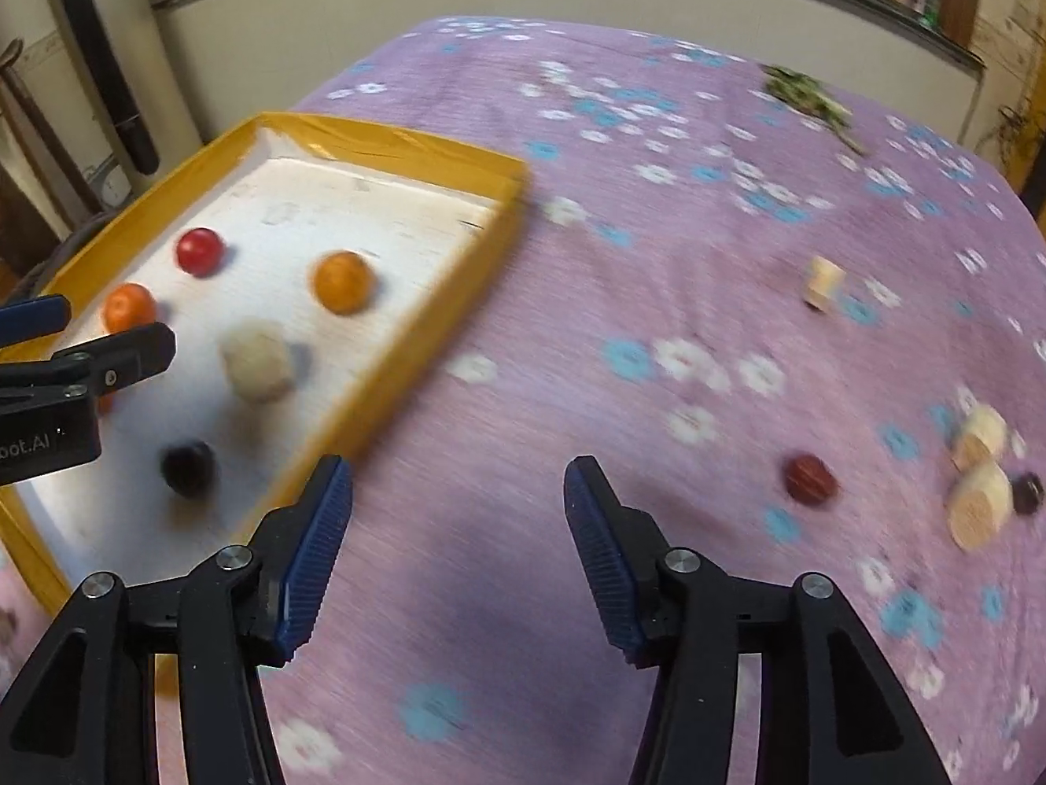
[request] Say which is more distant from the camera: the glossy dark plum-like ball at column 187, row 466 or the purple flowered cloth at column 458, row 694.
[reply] the glossy dark plum-like ball
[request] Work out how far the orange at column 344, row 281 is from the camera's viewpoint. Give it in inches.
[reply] 9.1 inches
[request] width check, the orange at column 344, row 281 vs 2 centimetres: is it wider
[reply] yep
